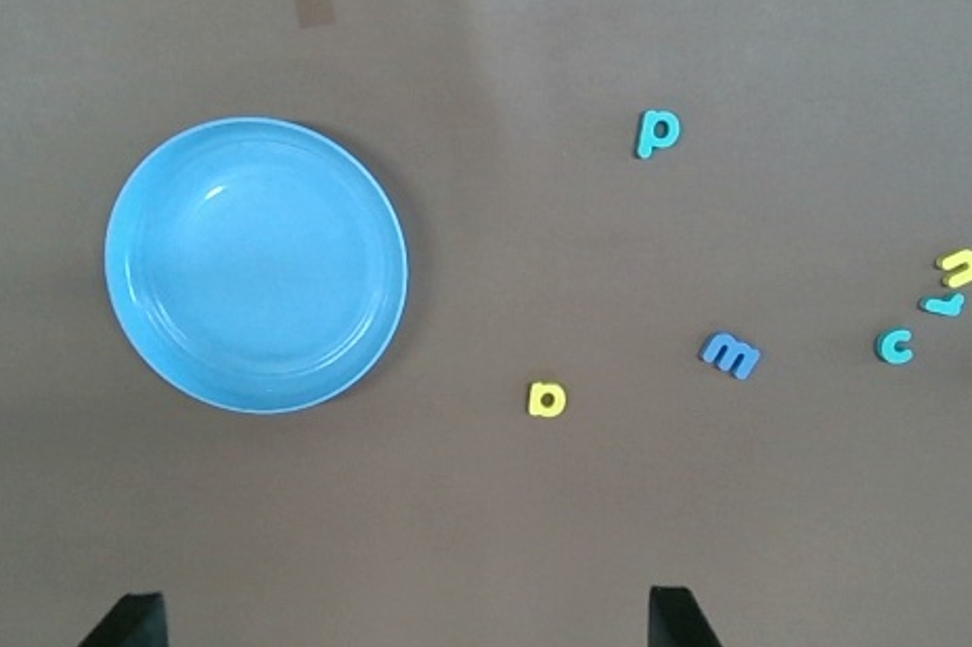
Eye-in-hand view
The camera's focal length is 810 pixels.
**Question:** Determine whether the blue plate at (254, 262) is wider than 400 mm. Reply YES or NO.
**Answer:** NO

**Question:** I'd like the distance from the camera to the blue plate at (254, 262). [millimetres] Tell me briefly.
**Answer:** Maybe 551 mm.

